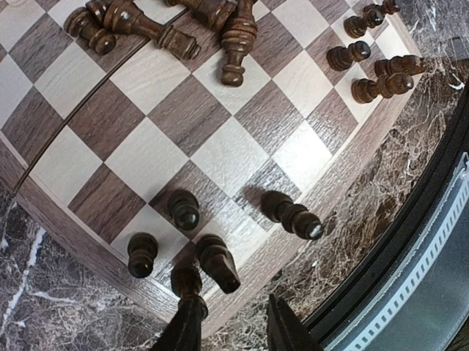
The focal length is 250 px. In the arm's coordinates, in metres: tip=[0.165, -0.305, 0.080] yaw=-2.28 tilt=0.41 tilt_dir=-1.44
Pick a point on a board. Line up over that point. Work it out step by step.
Board: at (118, 129)
Where the gripper would land: (212, 266)
Offset right in the picture ≈ -0.043 m
Offset up in the picture ≈ 0.075 m
Picture right, in the arm's axes = (cos(yaw), sin(yaw)) = (cos(-2.28), sin(-2.28)) = (-0.651, -0.759)
Picture up, in the arm's axes = (-sin(yaw), cos(yaw)) = (0.759, -0.651)
Move = offset right * picture right + offset up * picture up = -0.043 * (-0.651, -0.759) + 0.075 * (0.759, -0.651) = (0.085, -0.016) m
Goal = tip + move = (0.165, -0.305) + (0.085, -0.016) = (0.250, -0.321) m
Distance to move = sqrt(0.085^2 + (-0.016)^2) = 0.086 m
Already lined up (within 0.02 m)? 0.086 >= 0.02, so no
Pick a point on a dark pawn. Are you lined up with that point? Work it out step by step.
Dark pawn: at (300, 222)
Where the gripper would land: (212, 266)
Offset right in the picture ≈ 0.032 m
Offset up in the picture ≈ 0.032 m
Picture right, in the arm's axes = (cos(yaw), sin(yaw)) = (cos(-2.28), sin(-2.28)) = (-0.651, -0.759)
Picture up, in the arm's axes = (-sin(yaw), cos(yaw)) = (0.759, -0.651)
Move = offset right * picture right + offset up * picture up = 0.032 * (-0.651, -0.759) + 0.032 * (0.759, -0.651) = (0.003, -0.045) m
Goal = tip + move = (0.165, -0.305) + (0.003, -0.045) = (0.168, -0.350) m
Distance to move = sqrt(0.003^2 + (-0.045)^2) = 0.045 m
Lined up (within 0.02 m)? 0.045 >= 0.02, so no
